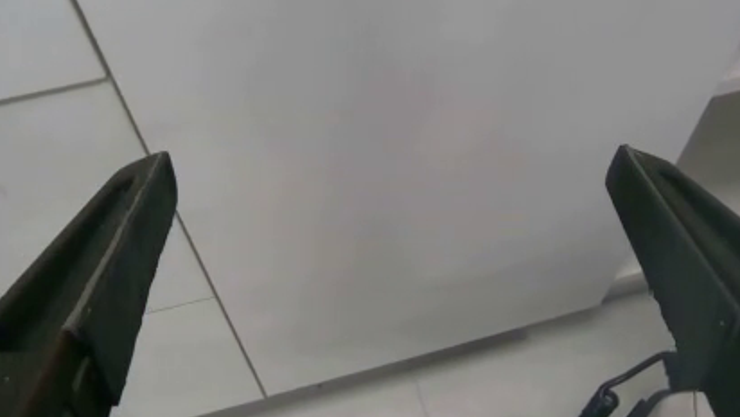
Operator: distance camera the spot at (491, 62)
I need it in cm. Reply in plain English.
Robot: Relative to the camera, the spot at (491, 62) sits at a depth of 34.4 centimeters.
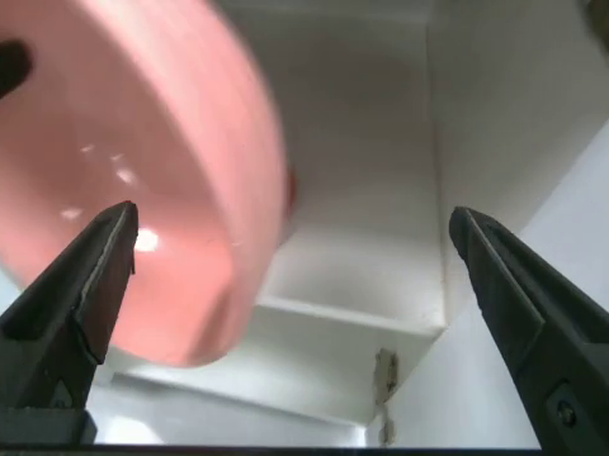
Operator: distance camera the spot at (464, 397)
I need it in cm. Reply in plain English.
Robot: Relative to the camera, the spot at (464, 397) sits at a depth of 29.7 centimeters.
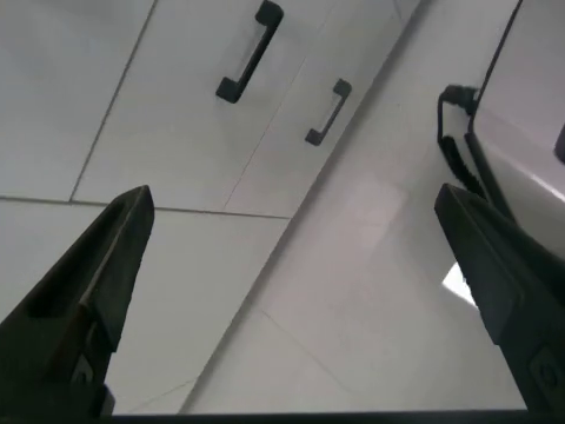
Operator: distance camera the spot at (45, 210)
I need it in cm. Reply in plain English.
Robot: Relative to the camera, the spot at (45, 210) sits at a depth of 31.4 centimeters.
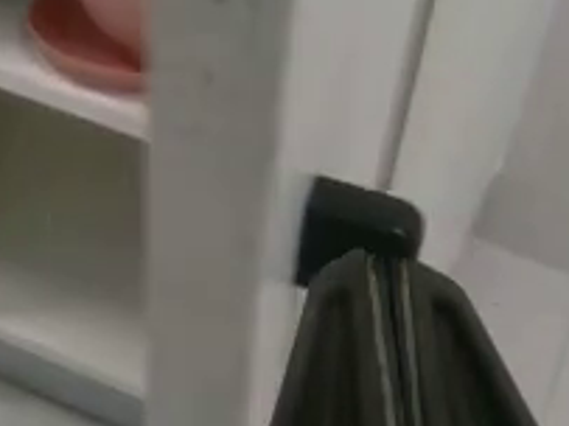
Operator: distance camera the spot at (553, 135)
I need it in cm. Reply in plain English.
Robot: Relative to the camera, the spot at (553, 135) sits at a depth of 118.8 centimeters.
